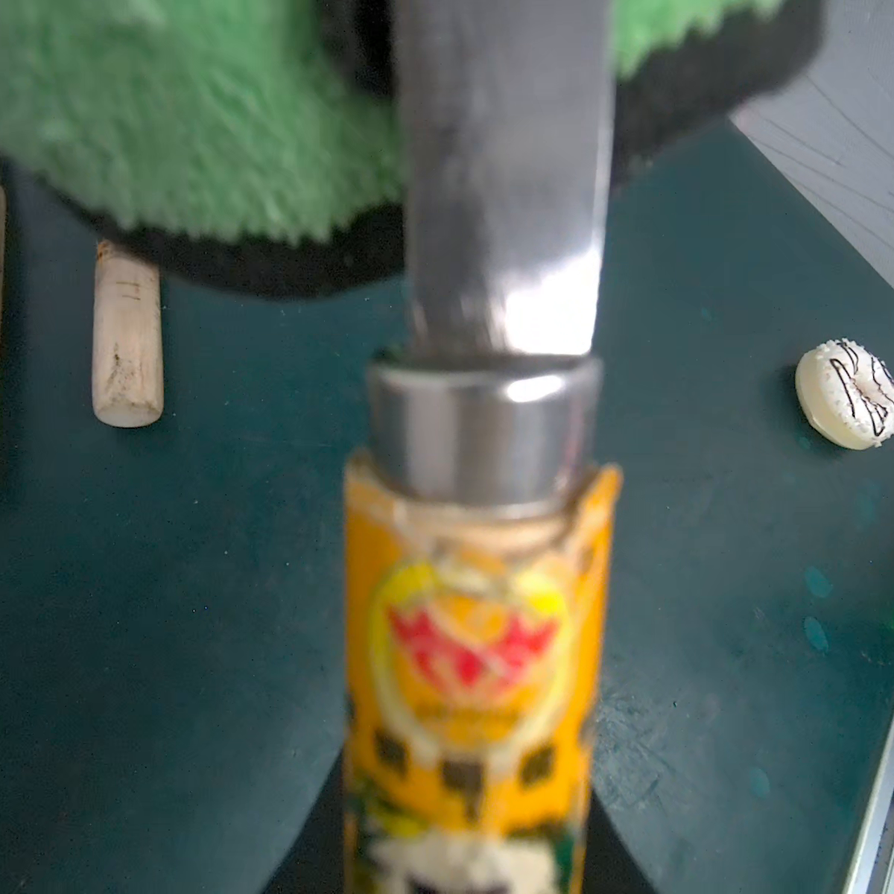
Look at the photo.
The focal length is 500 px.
The true width of the white iced doughnut at <851, 398> is 5.9cm.
By my estimate, the white iced doughnut at <851, 398> is 31.1cm from the camera.
Between the white iced doughnut at <851, 398> and the yellow-orange label at <474, 799>, the distance is 36.1cm.
